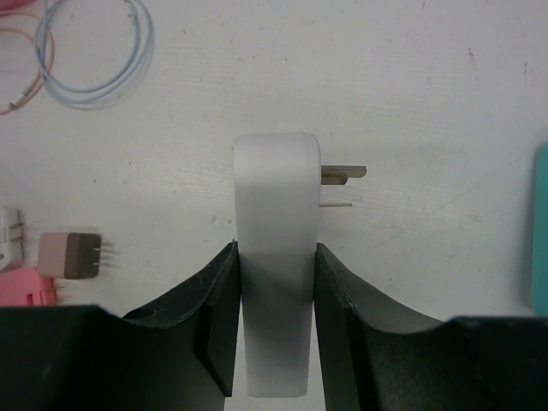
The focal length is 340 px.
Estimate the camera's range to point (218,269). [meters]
Approx. 0.109 m
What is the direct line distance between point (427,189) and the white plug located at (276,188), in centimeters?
Approx. 20.0 cm
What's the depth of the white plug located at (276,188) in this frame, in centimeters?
Approx. 10.4 cm
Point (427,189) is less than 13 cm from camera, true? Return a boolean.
False
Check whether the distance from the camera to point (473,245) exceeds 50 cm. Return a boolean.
False
